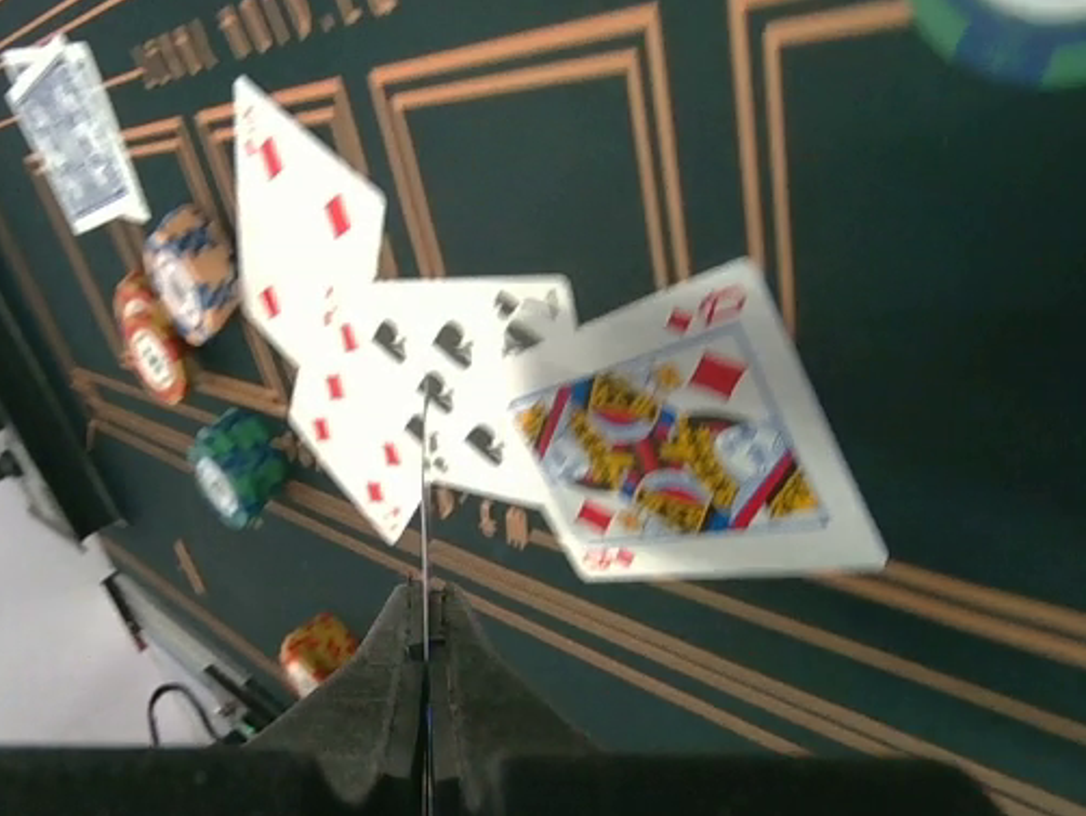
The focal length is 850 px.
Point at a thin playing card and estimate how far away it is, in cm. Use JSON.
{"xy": [669, 418], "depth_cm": 17.7}
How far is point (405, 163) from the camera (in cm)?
19.8
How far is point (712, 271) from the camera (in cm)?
15.1
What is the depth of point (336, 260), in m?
0.24
